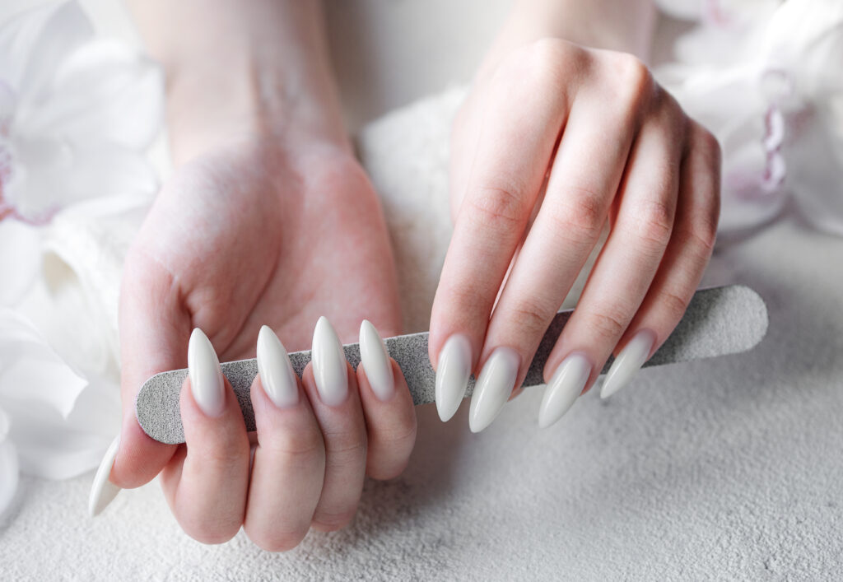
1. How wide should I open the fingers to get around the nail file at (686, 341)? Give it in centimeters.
around 2.0 centimeters
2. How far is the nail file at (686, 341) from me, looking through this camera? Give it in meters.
around 0.293 meters
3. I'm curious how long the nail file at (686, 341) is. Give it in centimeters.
around 17.6 centimeters
